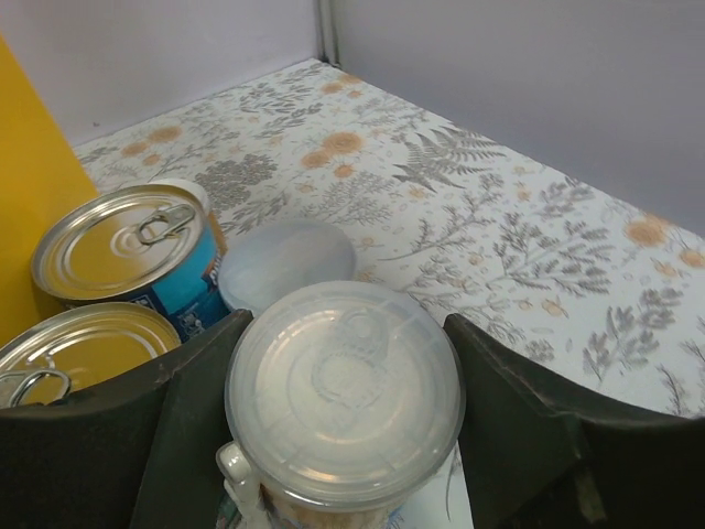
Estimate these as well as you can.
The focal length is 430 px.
Query: How far off is the steel pull-tab can seen at [78, 353] from whoever took this picture, in cm? Leave out the unit.
Result: 17.4
Query: How far off is the spot at [54, 110] from whoever took this picture, in cm? Leave out the unit.
Result: 50.6
Query: How far off is the white-lidded can seen at [283, 259] from whoever took this picture, in cm? Leave out the unit.
Result: 23.1
Query: How far off is the blue-labelled pull-tab can seen at [120, 248] from whoever took this picture, in cm? Leave out the unit.
Result: 21.9
Query: How far off is the spot at [108, 396] from whoever took this picture, in cm? Leave out the unit.
Result: 7.7
